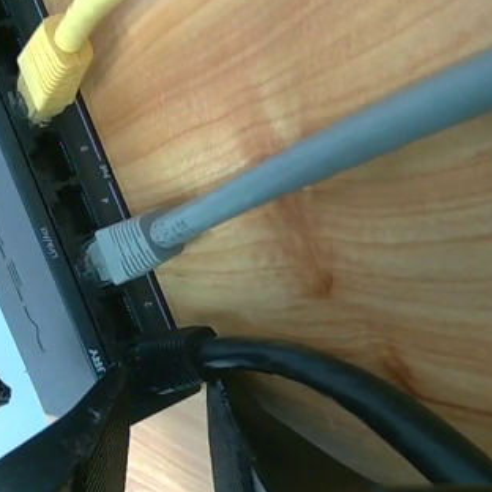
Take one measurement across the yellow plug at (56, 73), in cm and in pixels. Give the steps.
True size ≈ 1.6 cm
Edges: (21, 52), (79, 87)
Size in pixels = sqrt((79 - 21)^2 + (87 - 52)^2) = 68 px
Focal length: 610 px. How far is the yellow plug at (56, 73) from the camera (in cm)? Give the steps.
Depth = focal length * true size / size in pixels = 610 * 1.6 / 68 = 14.4 cm
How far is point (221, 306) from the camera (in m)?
0.14
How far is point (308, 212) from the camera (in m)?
0.10
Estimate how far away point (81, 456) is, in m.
0.09
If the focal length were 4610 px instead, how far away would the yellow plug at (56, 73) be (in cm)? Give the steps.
Depth = focal length * true size / size in pixels = 4610 * 1.6 / 68 = 108.5 cm
